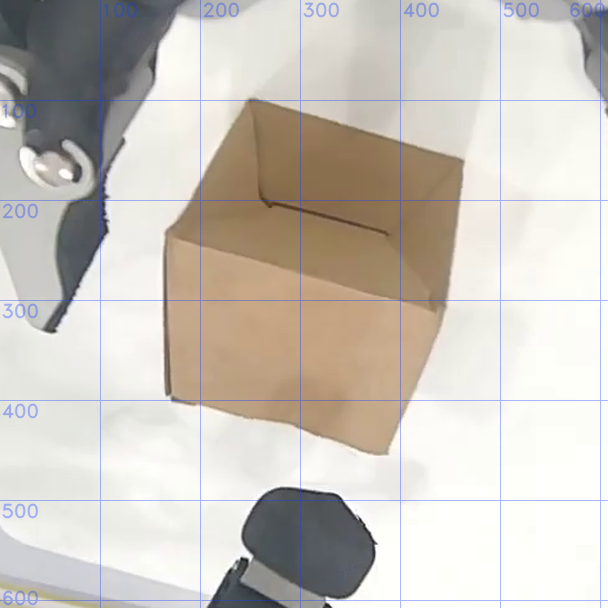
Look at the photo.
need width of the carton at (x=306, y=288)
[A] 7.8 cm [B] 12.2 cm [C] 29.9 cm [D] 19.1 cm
A
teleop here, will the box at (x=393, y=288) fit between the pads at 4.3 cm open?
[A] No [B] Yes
A
